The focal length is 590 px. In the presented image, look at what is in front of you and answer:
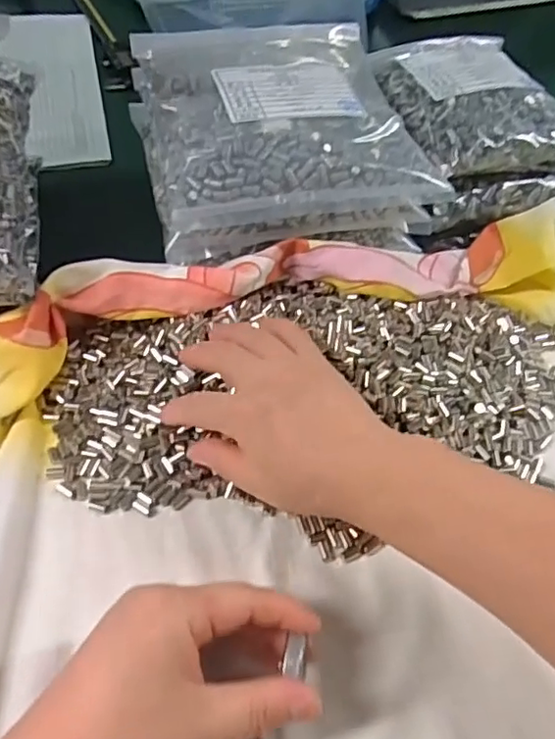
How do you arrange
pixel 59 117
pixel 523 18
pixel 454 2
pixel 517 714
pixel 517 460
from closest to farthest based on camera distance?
pixel 517 714 → pixel 517 460 → pixel 59 117 → pixel 454 2 → pixel 523 18

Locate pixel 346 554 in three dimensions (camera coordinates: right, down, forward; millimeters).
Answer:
(39, 104, 333)

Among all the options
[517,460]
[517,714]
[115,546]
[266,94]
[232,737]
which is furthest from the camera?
[266,94]

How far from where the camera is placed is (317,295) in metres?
0.415

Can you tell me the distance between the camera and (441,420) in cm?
36.9

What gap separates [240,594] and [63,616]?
0.368ft

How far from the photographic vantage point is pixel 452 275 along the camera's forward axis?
43.9cm

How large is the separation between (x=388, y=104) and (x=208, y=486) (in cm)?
32.9

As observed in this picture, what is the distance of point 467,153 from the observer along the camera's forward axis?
42.5 cm

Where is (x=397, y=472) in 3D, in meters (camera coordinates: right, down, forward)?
(0.058, 0.050, 0.284)

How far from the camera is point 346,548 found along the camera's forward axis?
0.334 metres

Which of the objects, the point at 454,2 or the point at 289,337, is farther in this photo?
the point at 454,2

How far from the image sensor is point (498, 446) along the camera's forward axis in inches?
14.67

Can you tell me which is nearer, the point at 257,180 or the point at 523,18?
the point at 257,180

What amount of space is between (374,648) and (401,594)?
0.032 m

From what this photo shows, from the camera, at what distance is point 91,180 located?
1.776ft

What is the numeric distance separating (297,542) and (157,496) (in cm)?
8.6

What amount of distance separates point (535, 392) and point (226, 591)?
26.2cm

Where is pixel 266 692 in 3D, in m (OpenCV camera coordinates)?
(-0.005, 0.130, 0.239)

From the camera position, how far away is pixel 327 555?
332 mm

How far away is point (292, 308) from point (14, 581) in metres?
0.231

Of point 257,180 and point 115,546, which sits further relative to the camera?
point 257,180

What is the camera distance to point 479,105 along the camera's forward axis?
1.462ft
